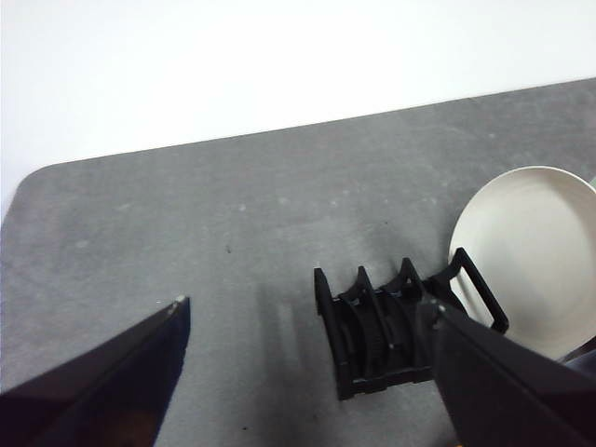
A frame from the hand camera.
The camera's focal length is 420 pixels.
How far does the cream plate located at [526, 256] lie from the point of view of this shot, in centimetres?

The depth is 46.7 centimetres.

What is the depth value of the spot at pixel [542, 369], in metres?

It's 0.085 metres away.

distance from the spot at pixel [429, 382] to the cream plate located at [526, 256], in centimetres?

About 17.4 centimetres, straight-line.

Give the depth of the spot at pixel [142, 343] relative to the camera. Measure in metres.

The camera is 0.098 metres from the spot at pixel [142, 343].

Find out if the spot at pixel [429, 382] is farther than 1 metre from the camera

No

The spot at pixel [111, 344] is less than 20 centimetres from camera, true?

Yes

